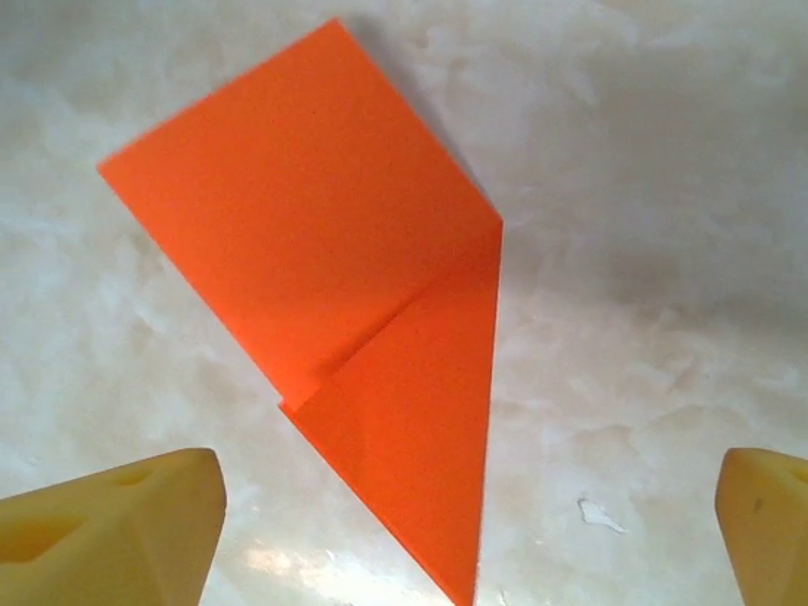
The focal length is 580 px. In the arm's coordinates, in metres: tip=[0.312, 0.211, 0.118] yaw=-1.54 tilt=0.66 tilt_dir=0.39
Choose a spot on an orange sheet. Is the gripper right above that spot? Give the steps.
Orange sheet: at (297, 192)
Going straight down, the gripper lands at: (555, 413)
Gap right in the image ≈ -0.082 m
Gap up in the image ≈ 0.076 m
Image right, in the arm's axes = (cos(yaw), sin(yaw)) = (cos(-1.54), sin(-1.54)) = (0.031, -1.000)
Image up, in the arm's axes = (-sin(yaw), cos(yaw)) = (1.000, 0.031)
Move = gap right × image right + gap up × image up = -0.082 × (0.031, -1.000) + 0.076 × (1.000, 0.031) = (0.073, 0.084) m
New position = tip + move = (0.312, 0.211) + (0.073, 0.084) = (0.385, 0.295) m
Distance to move = √(0.073² + 0.084²) = 0.111 m
Lined up (within 0.02 m)? 0.111 ≥ 0.02, so no
